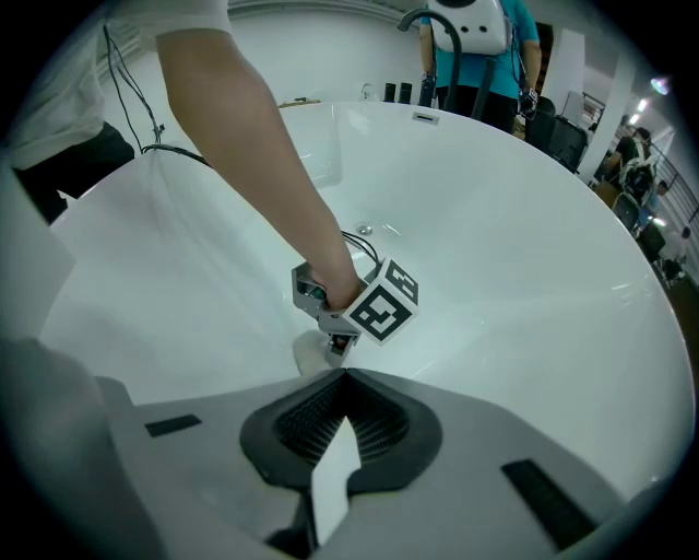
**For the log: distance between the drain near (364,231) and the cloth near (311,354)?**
About 56.5 cm apart.

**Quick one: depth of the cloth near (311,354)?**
25.9 cm, roughly.

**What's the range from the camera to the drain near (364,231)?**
I'd say 68.1 cm.

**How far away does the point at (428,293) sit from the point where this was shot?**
That's 49.9 cm.

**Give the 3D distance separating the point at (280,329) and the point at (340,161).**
approx 94.8 cm

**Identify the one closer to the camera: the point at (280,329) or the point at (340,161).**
It looks like the point at (280,329) is nearer.

